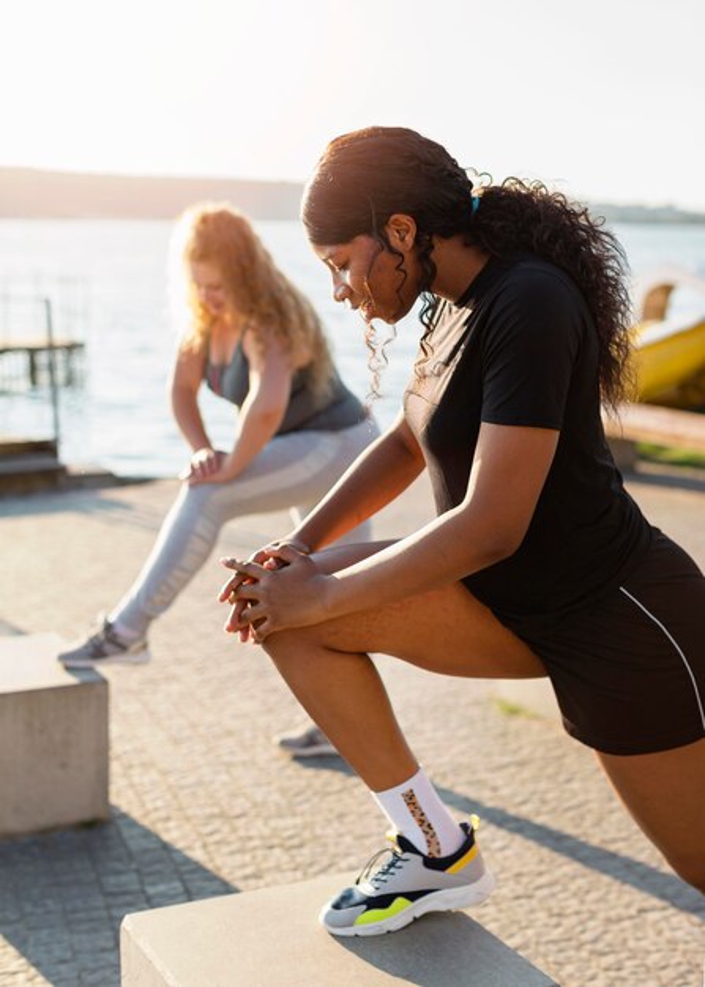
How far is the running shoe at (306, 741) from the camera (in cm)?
501.2
